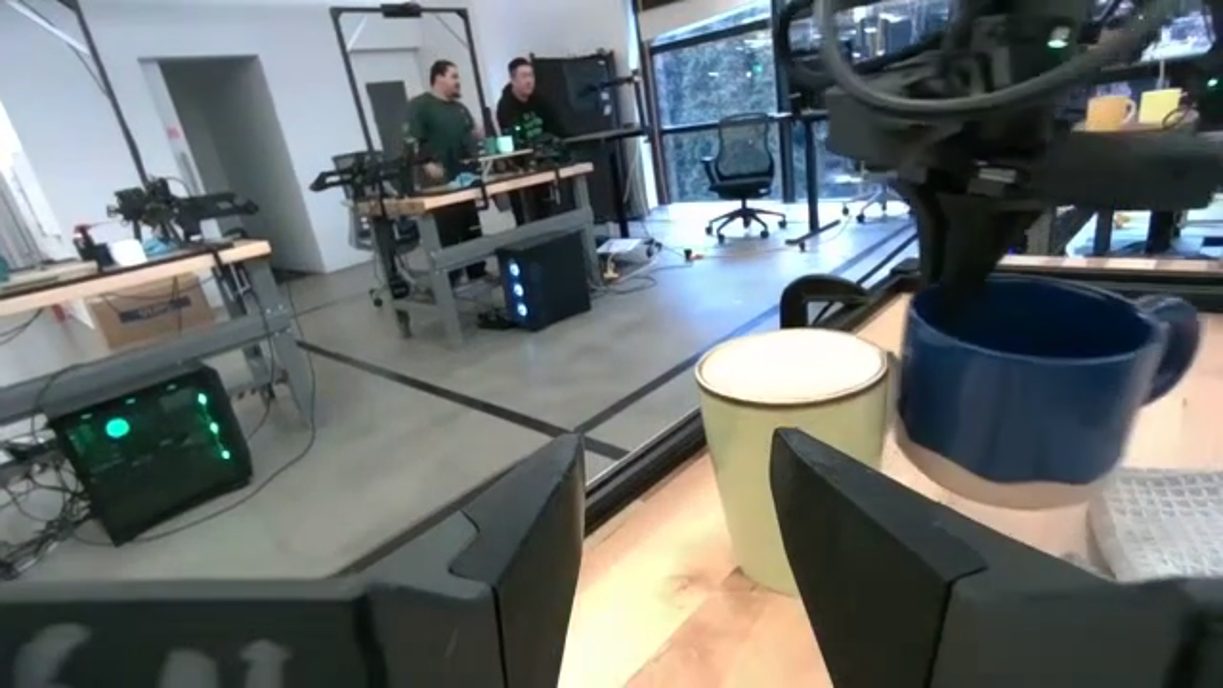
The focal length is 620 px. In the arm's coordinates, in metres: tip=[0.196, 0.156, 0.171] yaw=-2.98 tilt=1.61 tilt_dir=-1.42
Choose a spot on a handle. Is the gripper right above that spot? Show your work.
Handle: at (1170, 308)
Where the gripper would land: below the picture
Error right in the picture ≈ 0.248 m
Error up in the picture ≈ 0.184 m
Picture right, in the arm's axes = (cos(yaw), sin(yaw)) = (cos(-2.98), sin(-2.98)) = (-0.987, -0.161)
Picture up, in the arm's axes = (-sin(yaw), cos(yaw)) = (0.161, -0.987)
Move = error right · picture right + error up · picture up = 0.248 · (-0.987, -0.161) + 0.184 · (0.161, -0.987) = (-0.215, -0.222) m
Goal = tip + move = (0.196, 0.156) + (-0.215, -0.222) = (-0.019, -0.066) m
Length of the move = √((-0.215)² + (-0.222)²) = 0.309 m
Lined up (within 0.02 m)? 0.309 ≥ 0.02, so no
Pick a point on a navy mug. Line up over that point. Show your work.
Navy mug: at (1038, 364)
Where the gripper would land: below the picture
Error right in the picture ≈ 0.163 m
Error up in the picture ≈ 0.147 m
Picture right, in the arm's axes = (cos(yaw), sin(yaw)) = (cos(-2.98), sin(-2.98)) = (-0.987, -0.161)
Picture up, in the arm's axes = (-sin(yaw), cos(yaw)) = (0.161, -0.987)
Move = error right · picture right + error up · picture up = 0.163 · (-0.987, -0.161) + 0.147 · (0.161, -0.987) = (-0.137, -0.171) m
Goal = tip + move = (0.196, 0.156) + (-0.137, -0.171) = (0.059, -0.015) m
Length of the move = √((-0.137)² + (-0.171)²) = 0.219 m
Lined up before the move (within 0.02 m)? 0.219 ≥ 0.02, so no
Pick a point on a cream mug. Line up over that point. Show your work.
Cream mug: at (788, 379)
Where the gripper would land: below the picture
Error right in the picture ≈ 0.063 m
Error up in the picture ≈ 0.178 m
Picture right, in the arm's axes = (cos(yaw), sin(yaw)) = (cos(-2.98), sin(-2.98)) = (-0.987, -0.161)
Picture up, in the arm's axes = (-sin(yaw), cos(yaw)) = (0.161, -0.987)
Move = error right · picture right + error up · picture up = 0.063 · (-0.987, -0.161) + 0.178 · (0.161, -0.987) = (-0.034, -0.186) m
Goal = tip + move = (0.196, 0.156) + (-0.034, -0.186) = (0.162, -0.030) m
Length of the move = √((-0.034)² + (-0.186)²) = 0.189 m
Lined up before the move (within 0.02 m)? 0.189 ≥ 0.02, so no
